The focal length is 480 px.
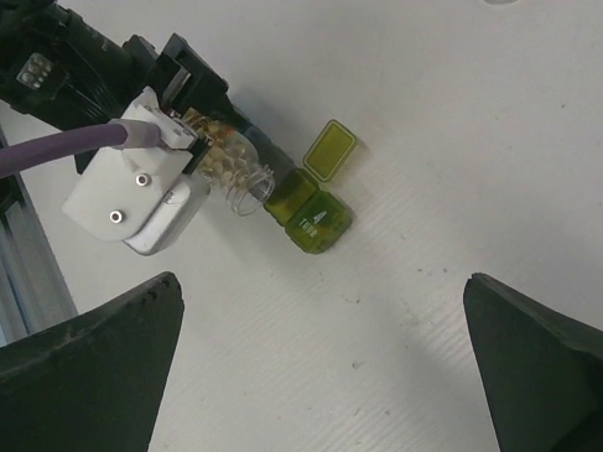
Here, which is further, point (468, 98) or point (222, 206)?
point (222, 206)

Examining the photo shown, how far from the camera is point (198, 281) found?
39.5 cm

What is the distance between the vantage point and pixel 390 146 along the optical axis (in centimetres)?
35.0

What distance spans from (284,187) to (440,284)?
0.131 m

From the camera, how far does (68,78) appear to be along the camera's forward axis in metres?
0.243

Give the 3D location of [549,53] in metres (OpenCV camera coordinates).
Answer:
(0.168, -0.117, 0.316)

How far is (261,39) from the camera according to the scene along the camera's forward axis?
1.411 ft

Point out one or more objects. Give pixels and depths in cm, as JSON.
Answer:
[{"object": "bottle", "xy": [232, 170], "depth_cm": 32.5}]

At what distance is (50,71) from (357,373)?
248 mm

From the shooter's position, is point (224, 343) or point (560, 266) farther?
point (224, 343)

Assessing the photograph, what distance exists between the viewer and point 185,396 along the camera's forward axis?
37.5 cm

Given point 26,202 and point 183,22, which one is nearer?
point 183,22

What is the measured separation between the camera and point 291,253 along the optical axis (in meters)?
0.364

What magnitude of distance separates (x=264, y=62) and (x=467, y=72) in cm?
17.6

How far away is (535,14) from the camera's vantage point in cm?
32.6

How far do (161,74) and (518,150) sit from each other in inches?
8.82

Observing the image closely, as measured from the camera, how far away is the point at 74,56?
24.1 cm

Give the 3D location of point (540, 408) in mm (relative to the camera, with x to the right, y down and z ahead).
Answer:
(49, 37, 96)
